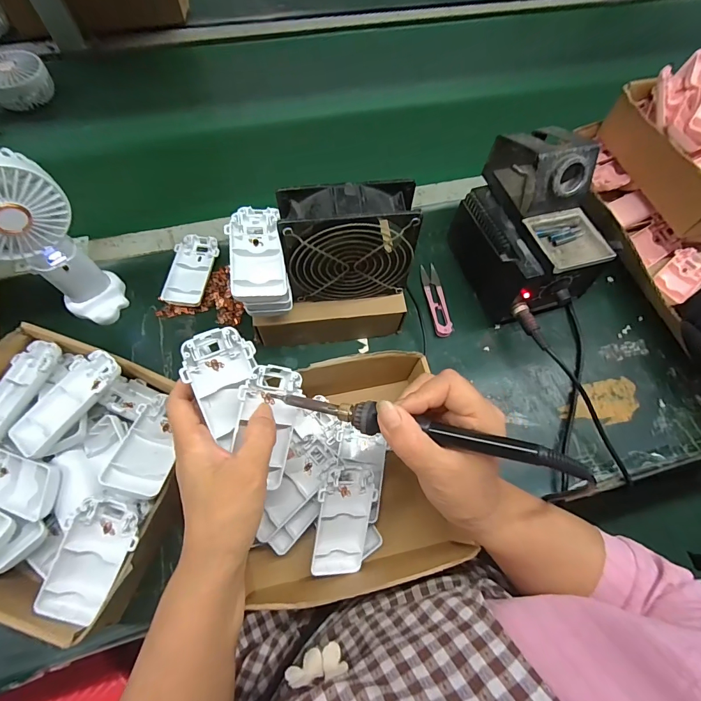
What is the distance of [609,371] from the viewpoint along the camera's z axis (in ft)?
1.484

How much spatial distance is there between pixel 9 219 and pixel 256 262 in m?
0.200

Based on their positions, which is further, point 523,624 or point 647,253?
point 647,253

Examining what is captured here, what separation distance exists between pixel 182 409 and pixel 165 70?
0.702 metres

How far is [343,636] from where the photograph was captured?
31.6cm

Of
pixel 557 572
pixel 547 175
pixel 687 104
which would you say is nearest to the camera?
pixel 557 572

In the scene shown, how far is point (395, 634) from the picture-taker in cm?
27.9

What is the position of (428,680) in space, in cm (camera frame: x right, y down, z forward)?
(4.7, 19.9, 23.1)

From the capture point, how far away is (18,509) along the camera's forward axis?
31.7 centimetres

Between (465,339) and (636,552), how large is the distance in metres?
0.250

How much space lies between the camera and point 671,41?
1231mm

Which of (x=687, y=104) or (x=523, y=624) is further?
(x=687, y=104)

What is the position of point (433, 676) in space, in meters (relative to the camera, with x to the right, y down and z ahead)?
(0.050, 0.197, 0.232)

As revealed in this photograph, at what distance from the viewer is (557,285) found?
16.88 inches

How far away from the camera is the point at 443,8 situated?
80.6cm

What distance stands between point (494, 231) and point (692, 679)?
0.377 m

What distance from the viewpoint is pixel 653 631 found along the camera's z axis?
20.3cm

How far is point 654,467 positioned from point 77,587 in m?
0.548

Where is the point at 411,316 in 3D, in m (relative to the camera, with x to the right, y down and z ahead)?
(0.075, -0.041, 0.469)

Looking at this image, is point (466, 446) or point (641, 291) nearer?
point (466, 446)

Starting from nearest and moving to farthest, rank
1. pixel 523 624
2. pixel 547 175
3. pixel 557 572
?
pixel 523 624 → pixel 557 572 → pixel 547 175

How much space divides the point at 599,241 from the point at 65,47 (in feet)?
2.824

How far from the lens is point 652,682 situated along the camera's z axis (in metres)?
0.196
